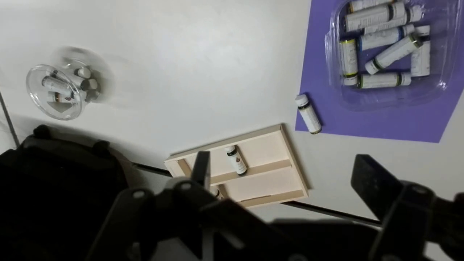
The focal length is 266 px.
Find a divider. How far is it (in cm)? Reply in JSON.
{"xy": [268, 170], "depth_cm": 58.1}
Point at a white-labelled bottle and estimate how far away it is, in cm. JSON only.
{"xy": [237, 161], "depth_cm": 57.9}
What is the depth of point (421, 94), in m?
0.46
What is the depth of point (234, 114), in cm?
54.9
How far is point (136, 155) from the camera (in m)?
0.67
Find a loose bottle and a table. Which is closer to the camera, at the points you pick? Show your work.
Loose bottle: pixel (309, 114), depth ≈ 49.3 cm
Table: pixel (189, 90), depth ≈ 54.3 cm
Compare the depths: 49.3 < 54.3
Closer: loose bottle
